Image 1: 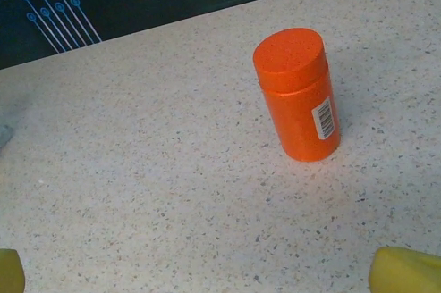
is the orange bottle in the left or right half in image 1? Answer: right
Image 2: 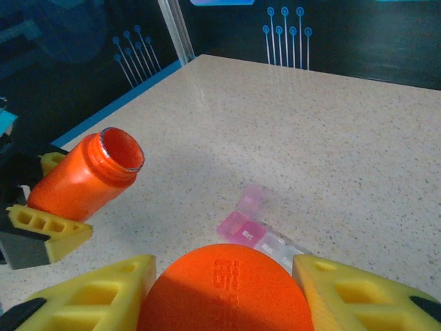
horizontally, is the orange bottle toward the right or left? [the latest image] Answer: left
